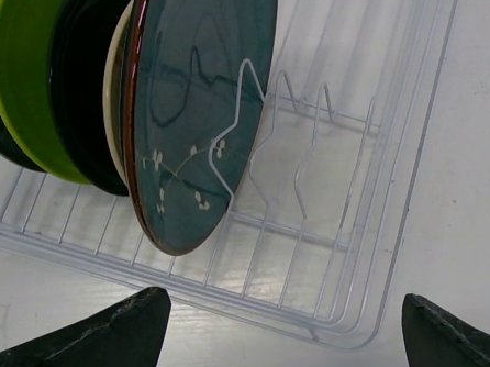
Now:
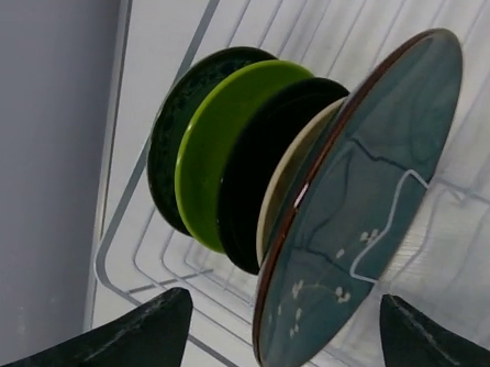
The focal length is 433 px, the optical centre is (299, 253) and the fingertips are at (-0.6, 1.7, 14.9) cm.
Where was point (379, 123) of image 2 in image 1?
out of view
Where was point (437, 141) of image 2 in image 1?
[265, 48]
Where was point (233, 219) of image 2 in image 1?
[74, 128]
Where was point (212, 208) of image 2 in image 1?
[47, 116]
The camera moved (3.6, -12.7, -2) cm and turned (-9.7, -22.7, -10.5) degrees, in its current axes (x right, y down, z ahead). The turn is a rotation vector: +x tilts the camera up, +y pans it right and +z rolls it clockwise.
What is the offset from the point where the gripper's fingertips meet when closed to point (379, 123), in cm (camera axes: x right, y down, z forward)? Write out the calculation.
Same point in image 1: out of view, so can't triangulate
Depth by eye ≈ 19.3 cm
Right of the camera = (x − centre x) × depth / focal length = (379 − 299) × 19.3 / 433 = 3.6 cm
Down from the camera = (y − centre y) × depth / focal length = (123 − 253) × 19.3 / 433 = -5.8 cm
From the fingertips = (right, down, depth) − fingertips = (3.6, -5.8, 19.3) − (-0.6, 1.7, 14.9) = (4.2, -7.5, 4.4) cm
Is that point where the fingertips would close? no
